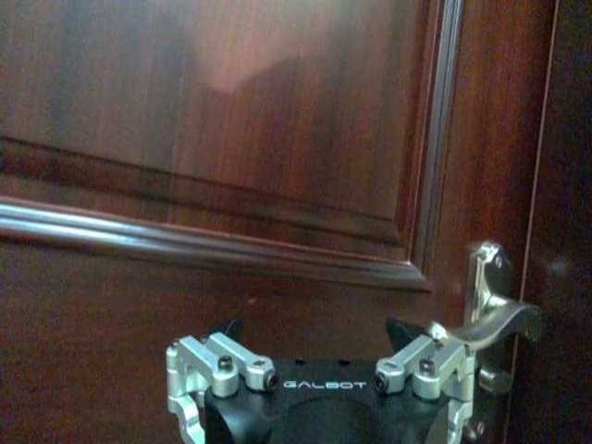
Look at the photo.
Q: For my depth test, please say which of point <99, 339> and point <436, 298> is the farther object.
A: Point <436, 298>.
Q: In this photo, does point <63, 31> lie less than 4.7 in from the point the shot was taken from?
A: No.
Q: If I'm looking through this camera, how far away is point <180, 208>?
A: Approx. 8.4 in.
Q: Roughly how far is point <63, 31> from point <99, 339> in the actual scene?
A: Approx. 5.9 in.
Q: In terms of depth, which comes first from the camera: point <64, 284> or point <315, 244>?
A: Point <64, 284>.
Q: What's the distance from my viewpoint to point <189, 253>?
A: Approx. 8.4 in.
